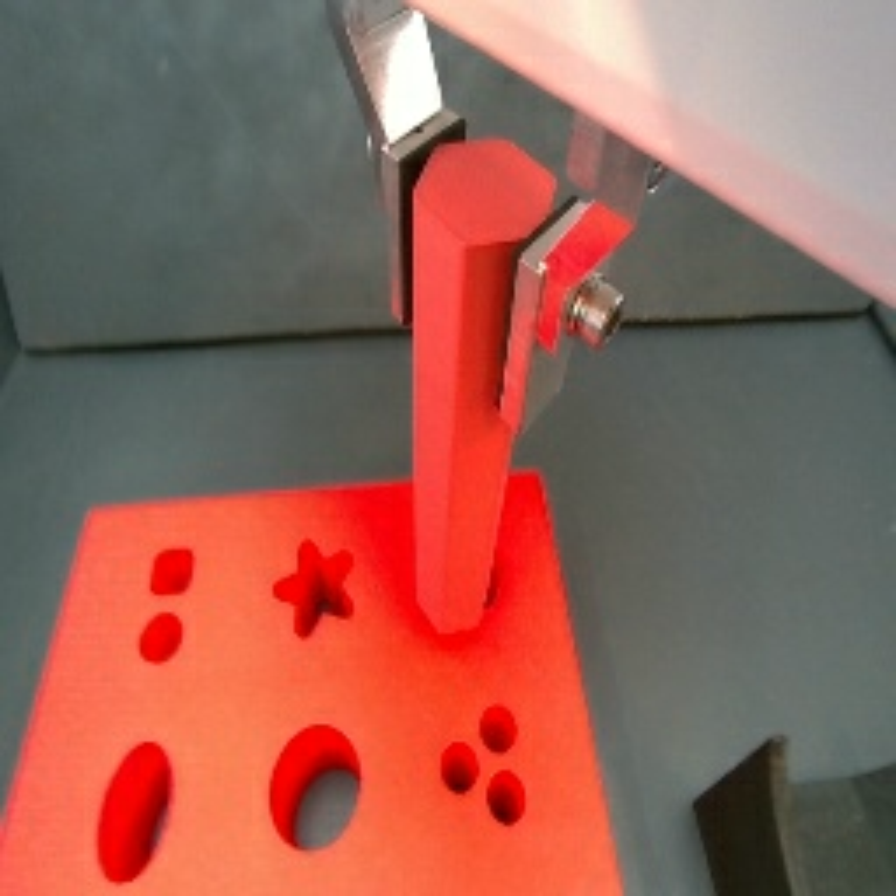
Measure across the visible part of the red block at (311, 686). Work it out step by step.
Physical span ≈ 22.6 cm
Endpoints: (43, 686), (579, 686)
Span in pixels = 579 - 43 = 536 px
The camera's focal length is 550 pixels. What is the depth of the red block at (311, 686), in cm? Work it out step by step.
Distance = focal length · physical span / span in pixels = 550 · 22.6 / 536 = 23.2 cm
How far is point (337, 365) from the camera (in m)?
0.389
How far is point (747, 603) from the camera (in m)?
0.307
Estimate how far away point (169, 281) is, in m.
0.382
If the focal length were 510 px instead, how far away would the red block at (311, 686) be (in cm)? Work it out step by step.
Distance = focal length · physical span / span in pixels = 510 · 22.6 / 536 = 21.5 cm
